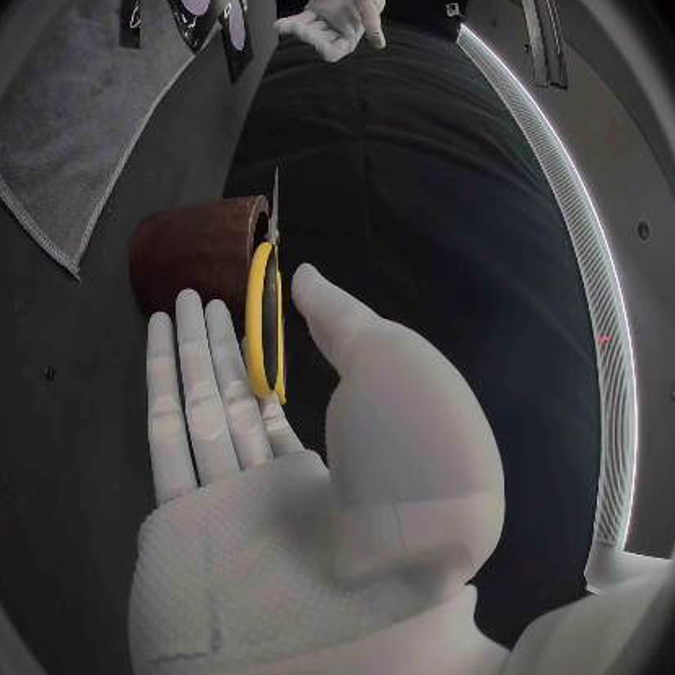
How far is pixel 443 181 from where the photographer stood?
78.7cm

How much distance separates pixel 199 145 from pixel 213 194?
64mm

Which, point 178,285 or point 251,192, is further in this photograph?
point 251,192

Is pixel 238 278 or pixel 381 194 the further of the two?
pixel 381 194

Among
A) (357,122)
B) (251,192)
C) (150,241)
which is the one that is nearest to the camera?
(150,241)

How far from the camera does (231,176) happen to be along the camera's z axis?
2.141 ft

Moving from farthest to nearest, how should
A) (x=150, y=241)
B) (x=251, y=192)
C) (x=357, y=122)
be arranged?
(x=357, y=122) → (x=251, y=192) → (x=150, y=241)

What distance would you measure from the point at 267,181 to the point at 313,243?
258mm

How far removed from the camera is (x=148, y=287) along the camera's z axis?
13.1cm

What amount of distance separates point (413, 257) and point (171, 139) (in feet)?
2.29

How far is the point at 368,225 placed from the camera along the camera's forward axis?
27.49 inches

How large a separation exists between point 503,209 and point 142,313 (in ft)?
4.18

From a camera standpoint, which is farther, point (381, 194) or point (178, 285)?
point (381, 194)

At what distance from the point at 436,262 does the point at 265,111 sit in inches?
34.14

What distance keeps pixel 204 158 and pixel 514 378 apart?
3.272ft

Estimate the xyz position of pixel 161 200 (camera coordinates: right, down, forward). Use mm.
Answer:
(-166, -109, 153)

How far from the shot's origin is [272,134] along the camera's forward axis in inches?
27.87

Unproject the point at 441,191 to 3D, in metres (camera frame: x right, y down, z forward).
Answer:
(0.431, -0.483, 0.775)

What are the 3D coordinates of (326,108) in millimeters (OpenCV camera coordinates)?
(-35, -817, 775)

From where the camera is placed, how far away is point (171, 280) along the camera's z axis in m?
0.13

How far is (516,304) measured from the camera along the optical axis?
0.73 metres

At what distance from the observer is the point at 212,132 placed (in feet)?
0.72

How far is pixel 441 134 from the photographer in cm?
85.3
